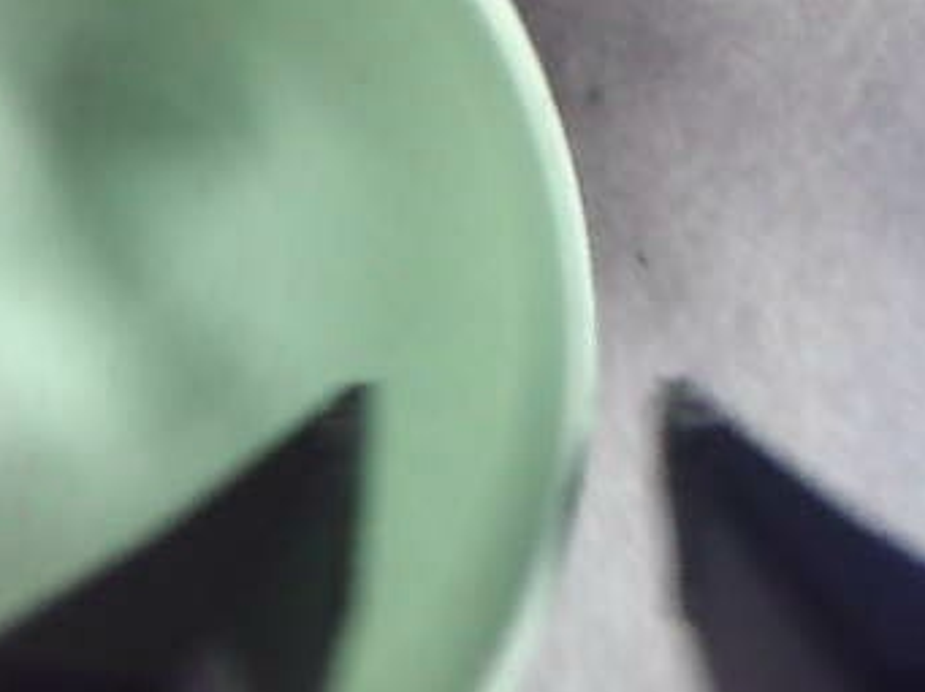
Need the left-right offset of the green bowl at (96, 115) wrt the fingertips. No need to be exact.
Something like 6 cm to the left.
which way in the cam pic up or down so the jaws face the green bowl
Move the hand up.
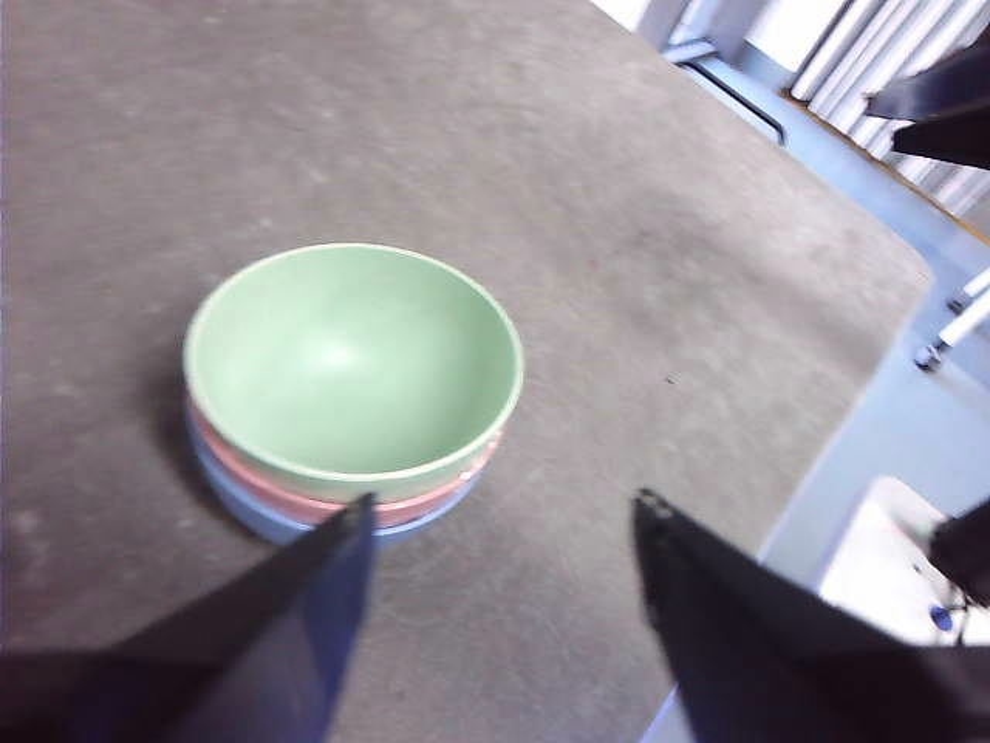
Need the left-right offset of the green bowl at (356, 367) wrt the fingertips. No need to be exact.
Something like 9 cm to the left.
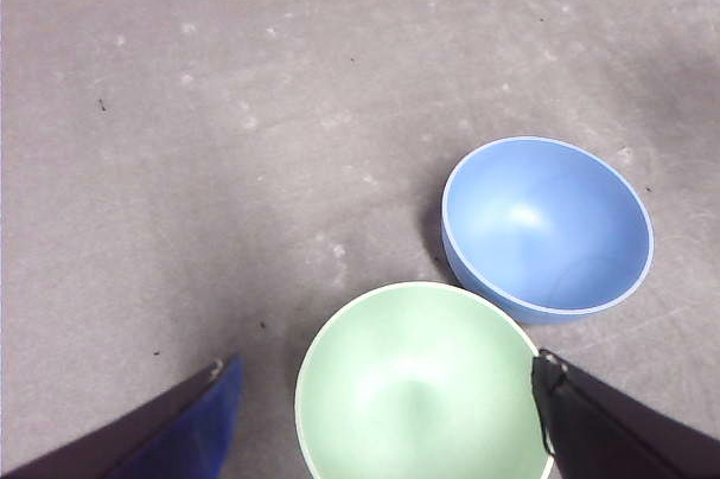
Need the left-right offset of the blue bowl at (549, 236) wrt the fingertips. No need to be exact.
Something like 13 cm to the right.
